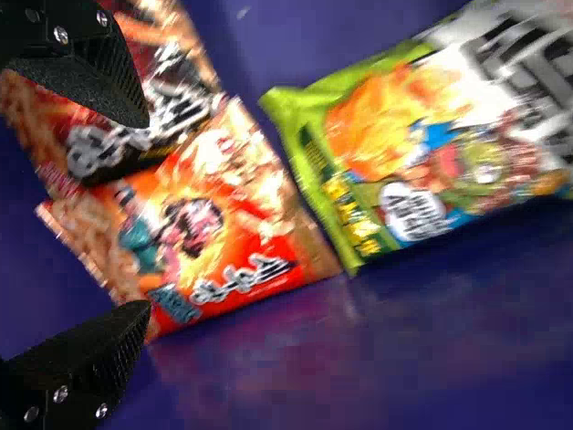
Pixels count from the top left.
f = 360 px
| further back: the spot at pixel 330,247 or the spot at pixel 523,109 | The spot at pixel 330,247 |
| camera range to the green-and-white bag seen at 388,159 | 253 millimeters |
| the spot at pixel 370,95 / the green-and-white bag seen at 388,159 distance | 48 millimeters |
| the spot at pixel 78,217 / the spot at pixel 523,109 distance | 358 millimeters |
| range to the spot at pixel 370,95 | 255 millimeters |
